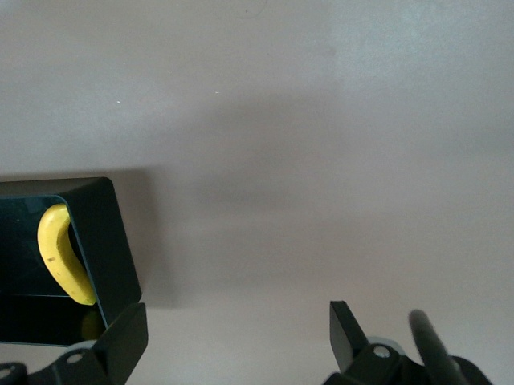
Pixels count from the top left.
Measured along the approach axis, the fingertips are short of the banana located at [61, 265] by 287 millimeters.
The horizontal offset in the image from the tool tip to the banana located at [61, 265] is 279 millimeters to the left.
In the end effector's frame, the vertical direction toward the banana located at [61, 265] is down.
